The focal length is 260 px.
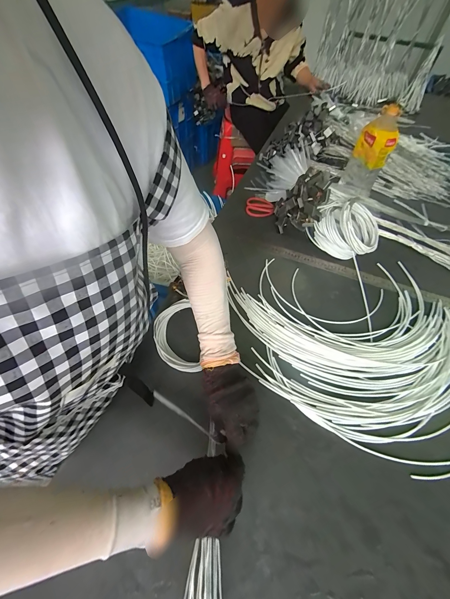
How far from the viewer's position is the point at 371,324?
664 mm

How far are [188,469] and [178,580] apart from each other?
0.588 feet

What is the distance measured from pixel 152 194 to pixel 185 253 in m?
0.154

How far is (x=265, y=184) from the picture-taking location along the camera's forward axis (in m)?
1.049

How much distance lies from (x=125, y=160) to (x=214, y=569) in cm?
52.4

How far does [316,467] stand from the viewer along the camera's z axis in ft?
1.557

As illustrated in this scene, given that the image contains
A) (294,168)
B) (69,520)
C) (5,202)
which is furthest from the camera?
(294,168)

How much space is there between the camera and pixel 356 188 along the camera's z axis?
2.984 feet

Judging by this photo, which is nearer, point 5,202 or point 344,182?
point 5,202

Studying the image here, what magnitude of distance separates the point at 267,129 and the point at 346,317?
1.385m

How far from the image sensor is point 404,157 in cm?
116.2

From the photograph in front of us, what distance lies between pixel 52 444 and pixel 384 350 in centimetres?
67.5

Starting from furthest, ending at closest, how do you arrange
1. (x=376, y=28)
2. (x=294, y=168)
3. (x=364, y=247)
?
(x=376, y=28)
(x=294, y=168)
(x=364, y=247)

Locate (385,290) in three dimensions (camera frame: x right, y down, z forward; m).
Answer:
(0.458, -0.027, 0.742)

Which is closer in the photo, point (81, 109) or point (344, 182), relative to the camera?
point (81, 109)

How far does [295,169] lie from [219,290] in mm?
726

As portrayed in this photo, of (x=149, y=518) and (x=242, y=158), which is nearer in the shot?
(x=149, y=518)

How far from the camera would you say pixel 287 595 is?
14.92 inches

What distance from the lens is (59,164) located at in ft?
0.569

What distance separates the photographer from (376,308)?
0.699 metres

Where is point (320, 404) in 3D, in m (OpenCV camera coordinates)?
(0.196, 0.216, 0.535)

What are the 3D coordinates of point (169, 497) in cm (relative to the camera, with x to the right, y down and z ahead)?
(-6.4, 23.1, 30.4)

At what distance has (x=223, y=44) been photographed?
4.342 ft
